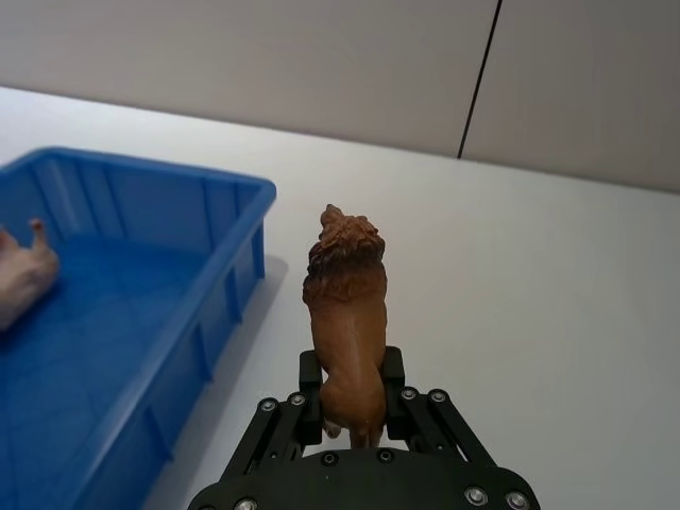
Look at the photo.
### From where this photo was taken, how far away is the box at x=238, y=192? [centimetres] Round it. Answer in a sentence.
Measured from the camera, the box at x=238, y=192 is 29 cm away.

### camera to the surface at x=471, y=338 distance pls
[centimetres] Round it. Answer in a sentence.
Relative to the camera, the surface at x=471, y=338 sits at a depth of 28 cm.

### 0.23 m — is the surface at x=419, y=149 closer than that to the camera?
no

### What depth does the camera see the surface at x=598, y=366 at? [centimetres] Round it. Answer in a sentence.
Seen from the camera, the surface at x=598, y=366 lies at a depth of 27 cm.

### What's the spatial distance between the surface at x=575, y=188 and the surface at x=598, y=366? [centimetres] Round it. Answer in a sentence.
Taking depth into account, the surface at x=575, y=188 and the surface at x=598, y=366 are 25 cm apart.

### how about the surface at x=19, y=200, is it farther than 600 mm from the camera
no

